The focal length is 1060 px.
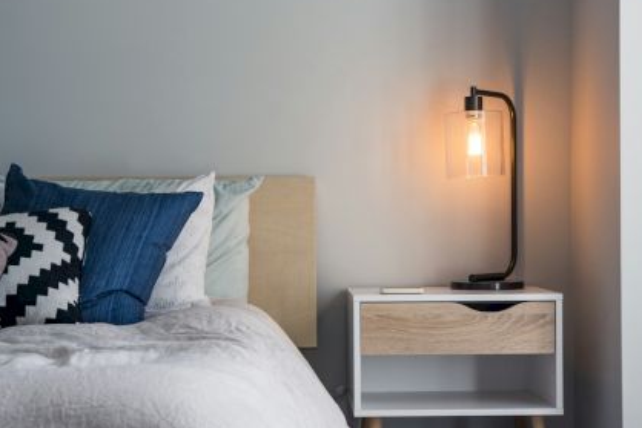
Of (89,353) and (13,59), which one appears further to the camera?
(13,59)

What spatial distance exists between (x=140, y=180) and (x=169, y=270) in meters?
0.41

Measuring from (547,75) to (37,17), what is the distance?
62.5 inches

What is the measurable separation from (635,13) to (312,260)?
1.16 meters

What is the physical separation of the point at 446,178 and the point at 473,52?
1.31ft

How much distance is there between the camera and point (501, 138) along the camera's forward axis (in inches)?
125

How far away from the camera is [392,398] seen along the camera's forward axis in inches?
123

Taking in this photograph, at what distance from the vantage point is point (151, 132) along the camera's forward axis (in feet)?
10.7

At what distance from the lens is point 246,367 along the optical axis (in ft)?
5.96

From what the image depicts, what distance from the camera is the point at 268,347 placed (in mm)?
2193

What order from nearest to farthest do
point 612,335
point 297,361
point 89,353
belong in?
point 89,353, point 297,361, point 612,335

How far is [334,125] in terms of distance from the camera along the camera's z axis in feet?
10.8

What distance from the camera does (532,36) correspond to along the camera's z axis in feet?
10.8

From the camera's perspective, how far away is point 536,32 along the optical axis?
3.29 meters

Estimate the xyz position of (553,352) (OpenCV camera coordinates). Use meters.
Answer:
(0.65, 0.38, 2.94)

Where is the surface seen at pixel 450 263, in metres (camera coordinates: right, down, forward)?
(0.40, 0.15, 3.30)

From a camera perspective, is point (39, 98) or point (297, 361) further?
point (39, 98)

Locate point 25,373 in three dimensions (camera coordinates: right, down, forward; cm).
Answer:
(-44, 24, 157)

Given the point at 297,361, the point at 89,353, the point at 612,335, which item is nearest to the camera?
the point at 89,353

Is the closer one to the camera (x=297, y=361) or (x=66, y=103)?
(x=297, y=361)

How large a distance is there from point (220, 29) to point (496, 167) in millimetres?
947

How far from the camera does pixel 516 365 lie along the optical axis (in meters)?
3.31

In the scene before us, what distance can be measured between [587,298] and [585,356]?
0.58 ft
